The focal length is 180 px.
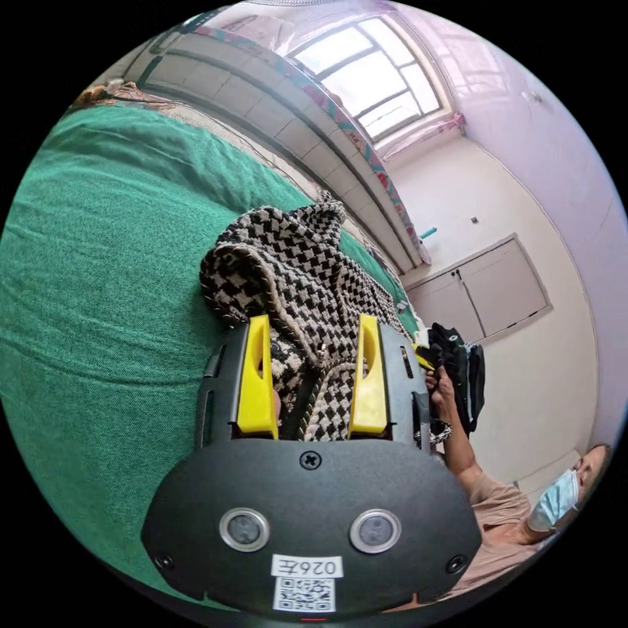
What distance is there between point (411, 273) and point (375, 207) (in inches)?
56.73

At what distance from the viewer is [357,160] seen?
1.000 metres

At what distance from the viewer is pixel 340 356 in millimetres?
267

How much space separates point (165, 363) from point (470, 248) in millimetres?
3080

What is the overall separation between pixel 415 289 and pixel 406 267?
0.339m

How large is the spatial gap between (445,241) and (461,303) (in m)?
0.940

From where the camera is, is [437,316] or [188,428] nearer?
[188,428]

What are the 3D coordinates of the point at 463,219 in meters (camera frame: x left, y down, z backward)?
(-2.162, -1.474, -1.955)

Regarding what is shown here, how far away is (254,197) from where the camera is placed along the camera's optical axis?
0.894ft

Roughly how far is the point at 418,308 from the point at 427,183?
7.034ft

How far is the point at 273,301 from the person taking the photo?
17.9 cm

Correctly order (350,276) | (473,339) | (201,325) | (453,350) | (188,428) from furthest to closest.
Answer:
(473,339)
(453,350)
(350,276)
(201,325)
(188,428)

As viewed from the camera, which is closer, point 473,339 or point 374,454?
point 374,454

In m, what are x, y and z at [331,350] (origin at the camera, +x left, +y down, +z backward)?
(-0.021, 0.041, -0.248)

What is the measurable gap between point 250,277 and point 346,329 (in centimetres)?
18.2

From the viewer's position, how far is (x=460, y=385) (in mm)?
627

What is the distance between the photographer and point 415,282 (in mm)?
2460

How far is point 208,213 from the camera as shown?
194 millimetres

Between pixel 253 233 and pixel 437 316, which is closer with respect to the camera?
pixel 253 233

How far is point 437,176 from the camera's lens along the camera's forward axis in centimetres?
211.1

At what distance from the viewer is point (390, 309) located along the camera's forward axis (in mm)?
594

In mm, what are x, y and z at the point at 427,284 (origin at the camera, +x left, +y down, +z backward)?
(-1600, -503, -2349)

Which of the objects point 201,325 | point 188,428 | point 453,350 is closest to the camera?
point 188,428
